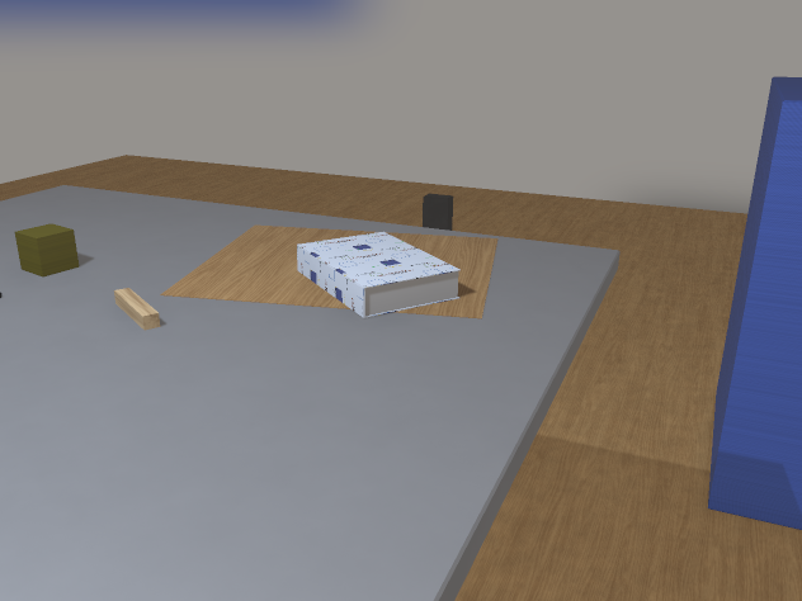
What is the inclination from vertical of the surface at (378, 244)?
90°.
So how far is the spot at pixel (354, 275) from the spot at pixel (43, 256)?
396 mm.
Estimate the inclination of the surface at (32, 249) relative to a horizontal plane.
89°.
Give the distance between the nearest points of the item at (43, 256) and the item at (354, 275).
280 mm.
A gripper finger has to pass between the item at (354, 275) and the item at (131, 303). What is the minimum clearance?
194 mm.
